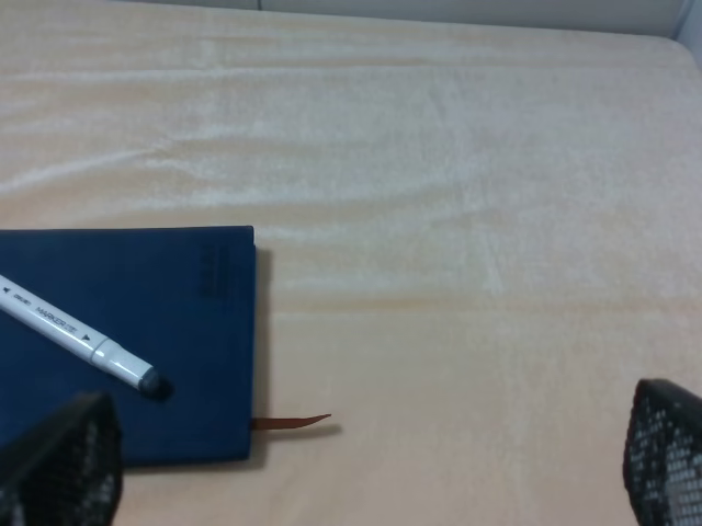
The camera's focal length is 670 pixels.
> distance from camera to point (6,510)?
Roughly 0.080m from the viewpoint.
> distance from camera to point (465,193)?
Roughly 0.500m from the viewpoint.
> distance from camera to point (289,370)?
Roughly 0.398m from the viewpoint.
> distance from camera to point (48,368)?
Roughly 0.373m from the viewpoint.
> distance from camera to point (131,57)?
Roughly 0.579m from the viewpoint.
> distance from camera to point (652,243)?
Roughly 0.479m from the viewpoint.
